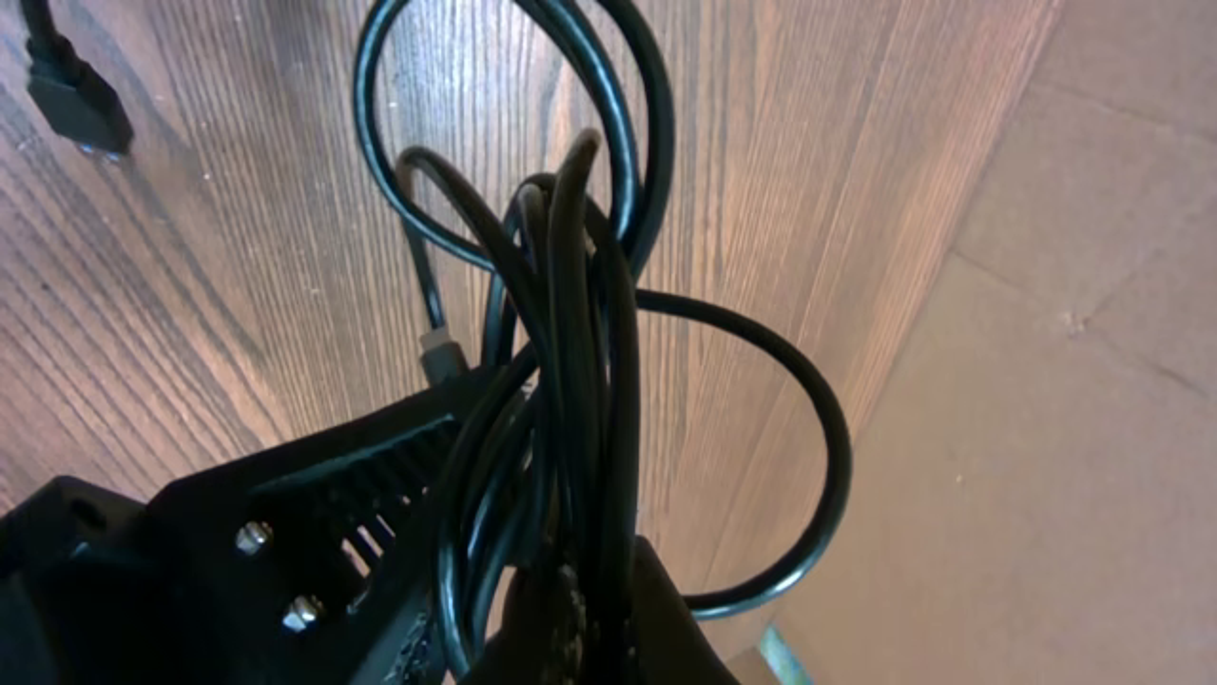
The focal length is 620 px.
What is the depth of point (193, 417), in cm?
31.0
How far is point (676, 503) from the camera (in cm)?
59.2
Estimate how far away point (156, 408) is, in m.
0.298
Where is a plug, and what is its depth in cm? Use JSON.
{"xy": [73, 96], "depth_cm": 21.2}
